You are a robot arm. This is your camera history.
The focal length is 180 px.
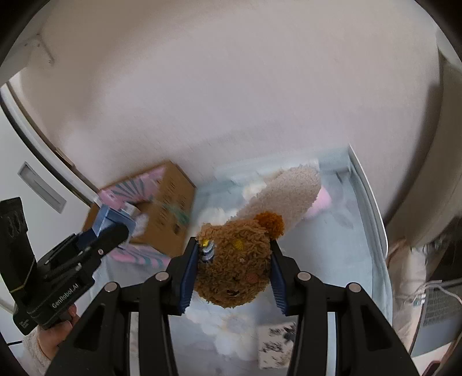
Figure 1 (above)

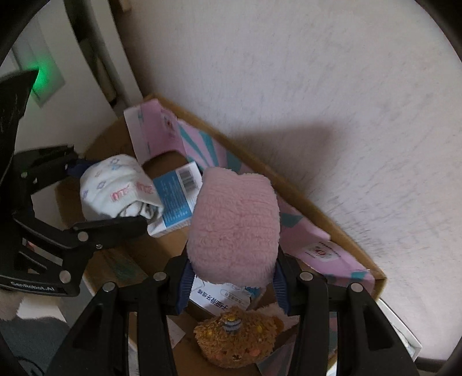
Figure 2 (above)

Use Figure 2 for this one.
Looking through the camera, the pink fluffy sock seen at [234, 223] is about 10.2 centimeters away.
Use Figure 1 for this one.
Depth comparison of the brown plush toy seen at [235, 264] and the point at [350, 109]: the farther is the point at [350, 109].
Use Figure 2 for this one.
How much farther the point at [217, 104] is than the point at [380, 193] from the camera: 6.4 centimeters.
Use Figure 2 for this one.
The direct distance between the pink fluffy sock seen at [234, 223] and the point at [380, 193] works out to 9.5 centimeters.
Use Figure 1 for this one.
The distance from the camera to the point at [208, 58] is 19.2 centimeters.
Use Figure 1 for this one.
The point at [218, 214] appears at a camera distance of 32.5 centimeters.
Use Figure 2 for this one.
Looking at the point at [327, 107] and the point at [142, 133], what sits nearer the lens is the point at [327, 107].
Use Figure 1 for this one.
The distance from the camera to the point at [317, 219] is 23.5 centimeters.
